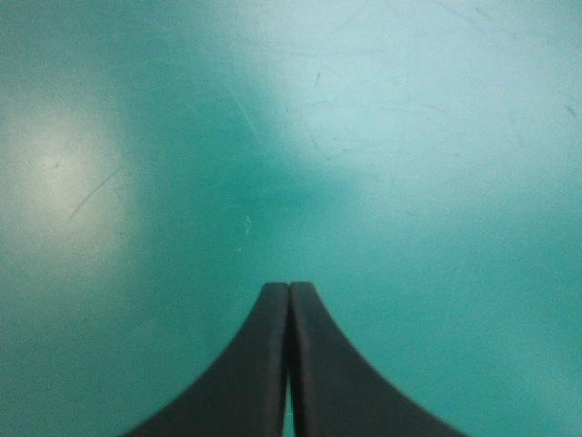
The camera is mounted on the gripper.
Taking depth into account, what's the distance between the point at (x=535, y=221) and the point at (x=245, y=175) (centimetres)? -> 13.8 centimetres
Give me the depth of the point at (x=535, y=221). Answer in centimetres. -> 21.4 centimetres
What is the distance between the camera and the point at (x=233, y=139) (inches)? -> 7.7 inches
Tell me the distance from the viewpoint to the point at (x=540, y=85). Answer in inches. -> 7.9 inches
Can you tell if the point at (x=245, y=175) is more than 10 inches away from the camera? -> No
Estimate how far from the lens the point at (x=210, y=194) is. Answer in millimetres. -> 201 millimetres
